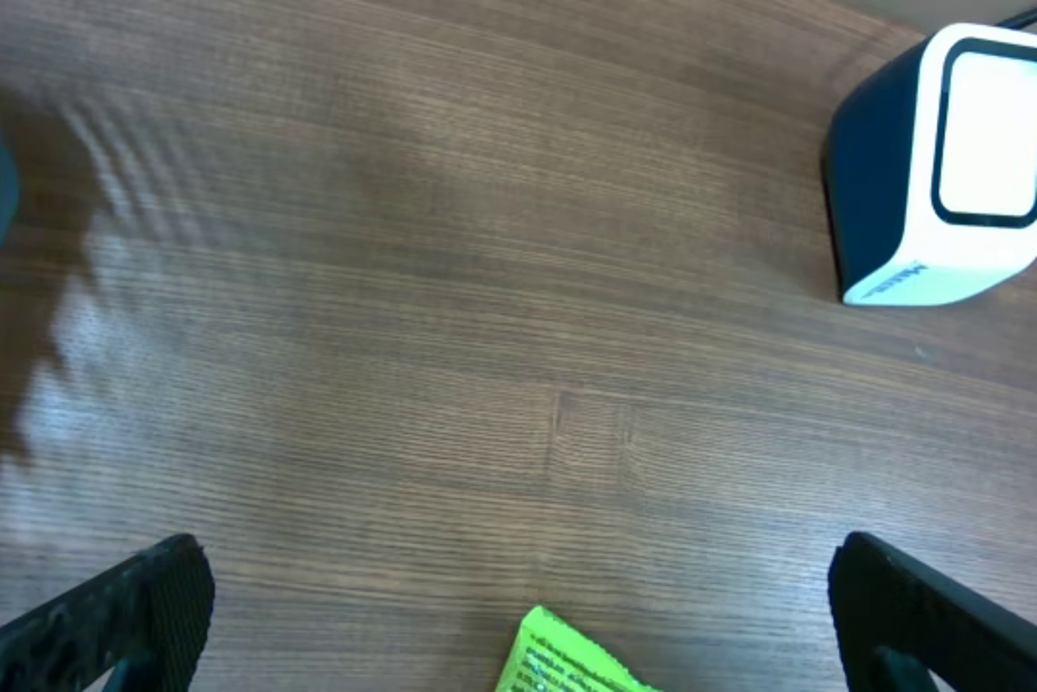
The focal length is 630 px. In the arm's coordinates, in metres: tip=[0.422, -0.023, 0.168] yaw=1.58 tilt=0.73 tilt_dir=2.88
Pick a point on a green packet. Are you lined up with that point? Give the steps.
Green packet: at (557, 662)
Spot straight below the gripper: (418, 524)
Offset right in the image ≈ 0.060 m
Offset up in the image ≈ -0.056 m
Image right, in the arm's axes = (cos(yaw), sin(yaw)) = (cos(1.58), sin(1.58)) = (-0.009, 1.000)
Image up, in the arm's axes = (-sin(yaw), cos(yaw)) = (-1.000, -0.009)
Move = offset right × image right + offset up × image up = 0.060 × (-0.009, 1.000) + (-0.056) × (-1.000, -0.009) = (0.055, 0.061) m
New position = tip + move = (0.422, -0.023) + (0.055, 0.061) = (0.477, 0.038) m
Distance to move = √(0.055² + 0.061²) = 0.082 m
Lined up (within 0.02 m)? 0.082 ≥ 0.02, so no
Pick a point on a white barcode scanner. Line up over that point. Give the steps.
White barcode scanner: at (941, 145)
Spot straight below the gripper: (418, 524)
Offset right in the image ≈ 0.228 m
Offset up in the image ≈ 0.175 m
Image right, in the arm's axes = (cos(yaw), sin(yaw)) = (cos(1.58), sin(1.58)) = (-0.009, 1.000)
Image up, in the arm's axes = (-sin(yaw), cos(yaw)) = (-1.000, -0.009)
Move = offset right × image right + offset up × image up = 0.228 × (-0.009, 1.000) + 0.175 × (-1.000, -0.009) = (-0.177, 0.226) m
New position = tip + move = (0.422, -0.023) + (-0.177, 0.226) = (0.245, 0.203) m
Distance to move = √((-0.177)² + 0.226²) = 0.287 m
Lined up to begin with (within 0.02 m)? 0.287 ≥ 0.02, so no
